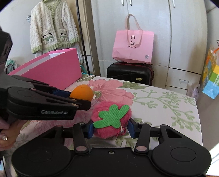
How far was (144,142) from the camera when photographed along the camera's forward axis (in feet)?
0.207

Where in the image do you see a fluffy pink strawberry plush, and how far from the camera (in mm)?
[111, 121], 121 mm

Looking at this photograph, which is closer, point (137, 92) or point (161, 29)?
point (137, 92)

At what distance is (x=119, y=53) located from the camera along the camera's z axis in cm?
74.7

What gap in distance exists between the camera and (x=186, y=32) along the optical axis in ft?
1.694

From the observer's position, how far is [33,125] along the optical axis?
0.183 metres

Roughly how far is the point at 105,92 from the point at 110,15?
821 millimetres

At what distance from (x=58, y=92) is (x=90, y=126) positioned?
0.109 m

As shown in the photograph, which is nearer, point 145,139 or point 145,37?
point 145,139

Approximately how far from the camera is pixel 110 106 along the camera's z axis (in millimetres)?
134

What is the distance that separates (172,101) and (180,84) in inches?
30.46

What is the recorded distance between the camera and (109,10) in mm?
660

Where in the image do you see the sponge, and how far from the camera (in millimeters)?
(82,92), 177 millimeters

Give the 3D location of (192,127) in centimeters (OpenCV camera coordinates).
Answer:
(16.6, 6.3, 14.9)

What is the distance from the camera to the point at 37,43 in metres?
0.672

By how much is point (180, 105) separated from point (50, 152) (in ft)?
0.849

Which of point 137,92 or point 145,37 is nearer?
point 137,92

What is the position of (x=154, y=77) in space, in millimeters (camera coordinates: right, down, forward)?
(410, -179, 881)

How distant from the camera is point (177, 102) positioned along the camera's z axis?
214 mm
